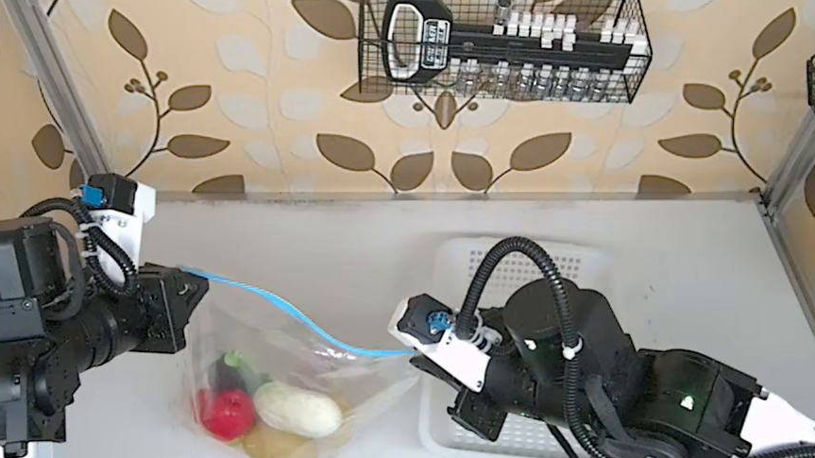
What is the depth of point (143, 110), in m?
1.12
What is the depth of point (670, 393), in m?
0.47
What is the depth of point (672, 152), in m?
1.19
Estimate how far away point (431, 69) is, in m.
0.89
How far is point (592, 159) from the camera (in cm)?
119.9
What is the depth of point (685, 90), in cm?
109.1
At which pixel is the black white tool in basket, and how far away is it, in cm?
(420, 44), 85.7 cm
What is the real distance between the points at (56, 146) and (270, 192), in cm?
35.2
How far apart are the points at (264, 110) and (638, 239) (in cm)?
68.6
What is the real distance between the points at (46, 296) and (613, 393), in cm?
39.6
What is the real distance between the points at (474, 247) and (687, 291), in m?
0.36
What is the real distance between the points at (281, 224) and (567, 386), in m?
0.83
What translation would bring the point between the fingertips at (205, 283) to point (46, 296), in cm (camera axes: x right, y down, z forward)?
-5.9, 0.5, -17.8
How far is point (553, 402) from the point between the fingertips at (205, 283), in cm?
34.6
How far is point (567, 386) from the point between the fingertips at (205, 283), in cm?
35.6
